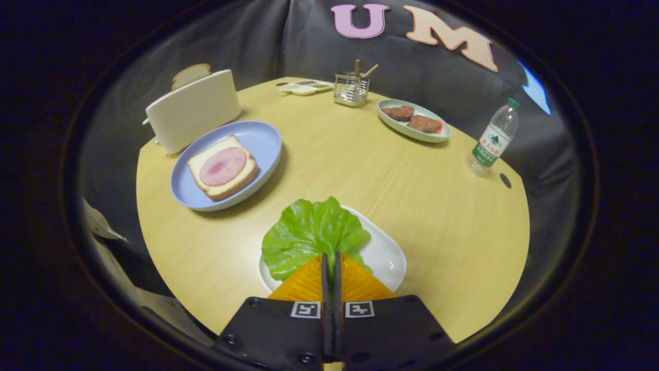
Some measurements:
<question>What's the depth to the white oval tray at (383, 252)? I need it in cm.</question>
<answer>around 17.9 centimeters</answer>
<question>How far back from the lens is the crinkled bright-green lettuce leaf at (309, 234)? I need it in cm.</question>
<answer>around 16.3 centimeters</answer>
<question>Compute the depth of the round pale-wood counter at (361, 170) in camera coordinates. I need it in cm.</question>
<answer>around 27.4 centimeters</answer>
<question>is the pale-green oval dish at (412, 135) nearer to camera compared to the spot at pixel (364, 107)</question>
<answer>yep</answer>
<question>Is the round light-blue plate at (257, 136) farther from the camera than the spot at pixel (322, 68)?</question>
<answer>nope</answer>
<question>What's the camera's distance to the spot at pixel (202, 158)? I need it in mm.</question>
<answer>around 220 millimeters</answer>
